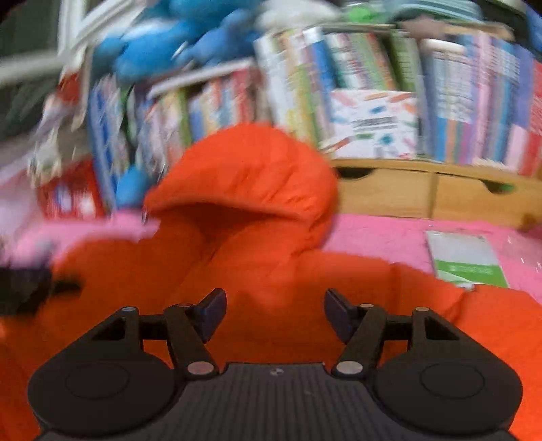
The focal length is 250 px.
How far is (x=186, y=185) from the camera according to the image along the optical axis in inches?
10.29

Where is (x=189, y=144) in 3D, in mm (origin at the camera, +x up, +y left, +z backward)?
(158, 153, -411)

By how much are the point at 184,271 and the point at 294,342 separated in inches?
4.80

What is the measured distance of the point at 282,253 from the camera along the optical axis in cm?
21.8

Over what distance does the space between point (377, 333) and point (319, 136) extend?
0.354 m

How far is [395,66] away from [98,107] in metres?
0.525

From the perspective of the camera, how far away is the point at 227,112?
36.2 centimetres

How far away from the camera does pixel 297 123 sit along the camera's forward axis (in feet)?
1.229

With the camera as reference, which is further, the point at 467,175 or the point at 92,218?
the point at 92,218

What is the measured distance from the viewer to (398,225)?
0.306 meters

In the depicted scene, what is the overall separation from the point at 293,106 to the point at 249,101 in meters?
0.077

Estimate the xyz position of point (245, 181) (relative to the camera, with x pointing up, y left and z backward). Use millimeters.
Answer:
(53, 31, -251)

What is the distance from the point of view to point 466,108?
24.8 cm

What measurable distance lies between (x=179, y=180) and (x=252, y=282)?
0.156 metres

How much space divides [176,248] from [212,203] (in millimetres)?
62

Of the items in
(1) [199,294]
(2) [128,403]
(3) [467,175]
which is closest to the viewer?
(2) [128,403]

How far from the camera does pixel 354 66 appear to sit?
1.018 feet

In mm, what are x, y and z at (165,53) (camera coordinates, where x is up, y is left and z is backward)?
(313, 192, -327)

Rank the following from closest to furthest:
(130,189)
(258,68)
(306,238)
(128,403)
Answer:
(128,403)
(306,238)
(258,68)
(130,189)

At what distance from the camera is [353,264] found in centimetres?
20.0

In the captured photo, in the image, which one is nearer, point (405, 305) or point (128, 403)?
point (128, 403)

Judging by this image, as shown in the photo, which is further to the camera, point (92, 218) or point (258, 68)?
point (92, 218)

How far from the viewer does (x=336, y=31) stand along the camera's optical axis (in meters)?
0.290
